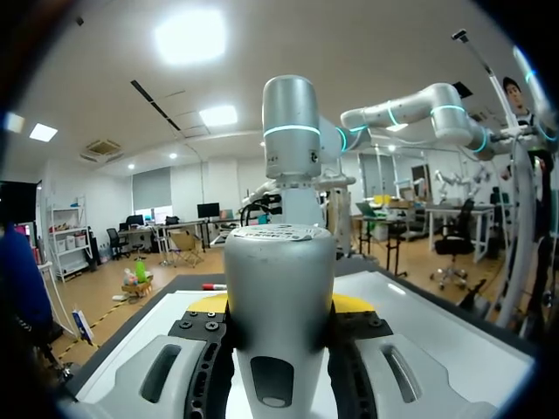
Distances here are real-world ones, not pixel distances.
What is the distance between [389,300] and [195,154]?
4.93 meters

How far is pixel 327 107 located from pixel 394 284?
10.660ft

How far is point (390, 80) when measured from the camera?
69.65 inches

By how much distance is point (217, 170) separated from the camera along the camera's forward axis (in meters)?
4.74

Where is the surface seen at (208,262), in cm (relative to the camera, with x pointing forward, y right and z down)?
(343.0, -152.5, 93.0)

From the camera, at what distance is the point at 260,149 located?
465.9 cm

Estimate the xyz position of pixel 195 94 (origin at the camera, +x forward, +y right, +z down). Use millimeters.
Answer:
(1944, -1236, -1692)

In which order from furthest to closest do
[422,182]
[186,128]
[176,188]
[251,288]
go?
[176,188]
[422,182]
[186,128]
[251,288]

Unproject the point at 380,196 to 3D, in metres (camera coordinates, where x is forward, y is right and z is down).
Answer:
(4.285, 2.471, -0.498)

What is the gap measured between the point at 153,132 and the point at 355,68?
3.51 meters

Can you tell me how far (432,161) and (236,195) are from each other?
5.55 metres

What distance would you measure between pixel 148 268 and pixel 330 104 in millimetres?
4593

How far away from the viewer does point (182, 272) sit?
109.41 inches

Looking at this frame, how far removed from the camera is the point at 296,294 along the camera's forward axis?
2.66 inches

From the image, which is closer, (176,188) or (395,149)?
(395,149)

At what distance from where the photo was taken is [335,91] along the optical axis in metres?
2.26

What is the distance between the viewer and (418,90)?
5.844 feet

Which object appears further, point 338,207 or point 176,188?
point 176,188

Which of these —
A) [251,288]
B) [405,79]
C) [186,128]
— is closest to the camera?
[251,288]

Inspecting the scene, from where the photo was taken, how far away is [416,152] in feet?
13.41

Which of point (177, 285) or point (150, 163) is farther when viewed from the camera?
point (150, 163)

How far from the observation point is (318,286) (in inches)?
2.81

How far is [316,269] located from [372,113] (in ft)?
2.22
